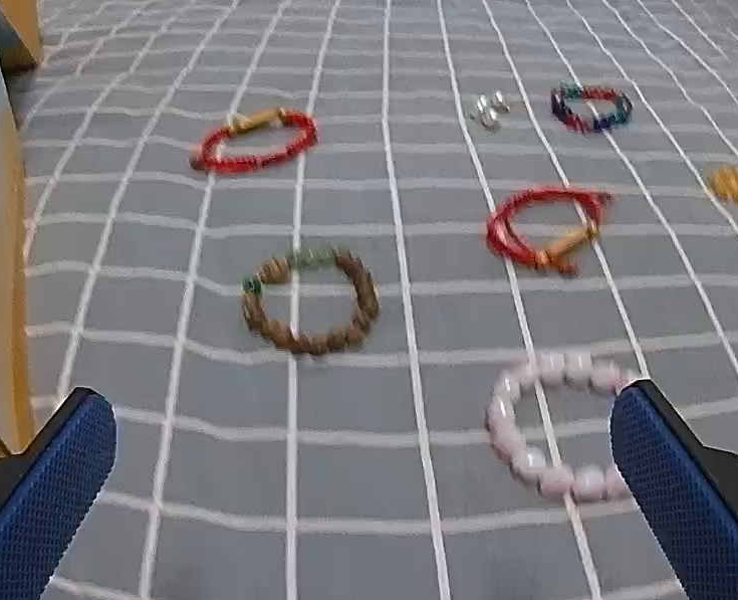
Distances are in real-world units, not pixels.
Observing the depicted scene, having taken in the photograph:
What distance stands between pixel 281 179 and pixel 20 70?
30.2cm

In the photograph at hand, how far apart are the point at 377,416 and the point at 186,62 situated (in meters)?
0.336

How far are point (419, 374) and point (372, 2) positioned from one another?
0.435 metres

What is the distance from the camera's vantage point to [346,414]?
237mm

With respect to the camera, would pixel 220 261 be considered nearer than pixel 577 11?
Yes

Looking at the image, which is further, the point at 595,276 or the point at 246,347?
the point at 595,276

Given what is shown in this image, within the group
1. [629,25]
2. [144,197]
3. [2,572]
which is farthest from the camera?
[629,25]

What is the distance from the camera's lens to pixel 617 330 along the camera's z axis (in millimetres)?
264

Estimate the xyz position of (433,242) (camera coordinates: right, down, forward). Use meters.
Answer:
(0.031, -0.027, 0.297)

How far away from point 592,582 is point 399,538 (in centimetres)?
6.8

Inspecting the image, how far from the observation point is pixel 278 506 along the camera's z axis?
20.9 centimetres

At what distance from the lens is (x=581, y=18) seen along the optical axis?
0.550 metres

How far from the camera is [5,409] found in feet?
0.627

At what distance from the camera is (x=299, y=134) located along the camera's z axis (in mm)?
367

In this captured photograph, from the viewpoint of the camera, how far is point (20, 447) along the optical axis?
0.195 meters

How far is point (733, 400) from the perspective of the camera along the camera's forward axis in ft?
0.778

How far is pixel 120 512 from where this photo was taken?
20.1 centimetres

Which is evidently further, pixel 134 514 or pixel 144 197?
pixel 144 197

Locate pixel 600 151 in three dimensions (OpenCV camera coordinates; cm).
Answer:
(14.8, -9.1, 36.5)

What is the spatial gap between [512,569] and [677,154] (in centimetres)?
30.0

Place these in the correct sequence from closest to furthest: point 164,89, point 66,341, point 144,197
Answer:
point 66,341, point 144,197, point 164,89

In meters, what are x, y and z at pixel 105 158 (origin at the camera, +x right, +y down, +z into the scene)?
(-0.158, -0.082, 0.339)

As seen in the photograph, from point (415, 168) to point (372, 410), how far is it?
157mm
